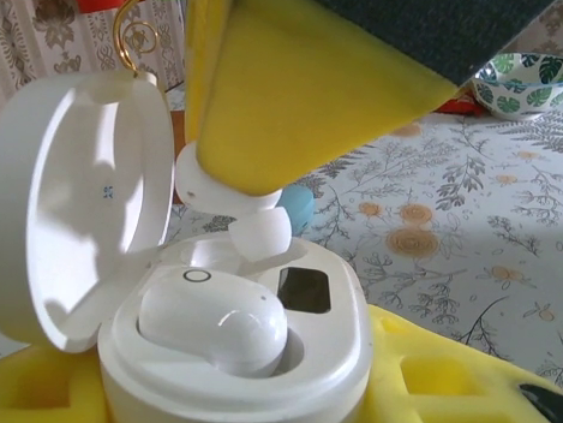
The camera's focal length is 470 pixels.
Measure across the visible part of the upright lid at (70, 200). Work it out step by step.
Real size ~ 3.7 cm
Endpoints: (48, 342), (90, 76)
Size in pixels = sqrt((90 - 48)**2 + (342 - 76)**2) = 269 px
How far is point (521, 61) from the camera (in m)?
0.575
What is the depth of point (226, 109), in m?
0.068
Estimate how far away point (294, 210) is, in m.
0.391
